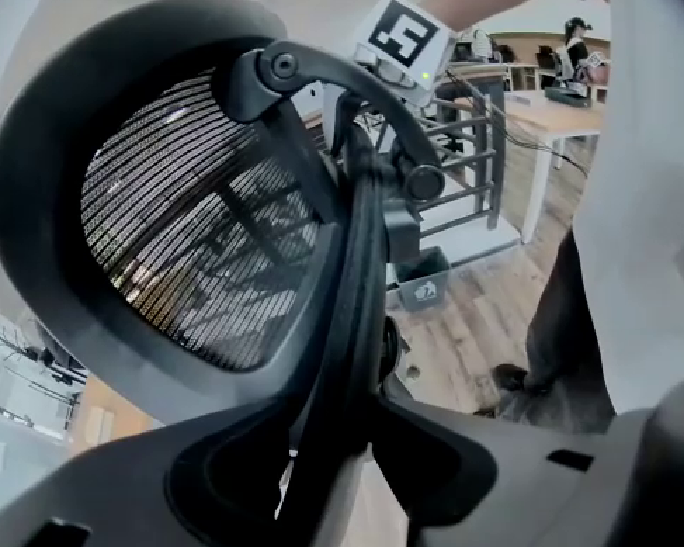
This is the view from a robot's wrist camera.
- Which of pixel x=441, y=360 or pixel x=400, y=301 is the shorter distance from the camera?
= pixel x=441, y=360
- What's the camera's distance to pixel x=452, y=345 in m? Digits only.
= 0.975
- pixel x=454, y=303 further than 0.5 meters from cam
= yes
- For the log: distance between pixel x=495, y=295 and pixel x=441, y=360 in m? Digits only.
= 0.496
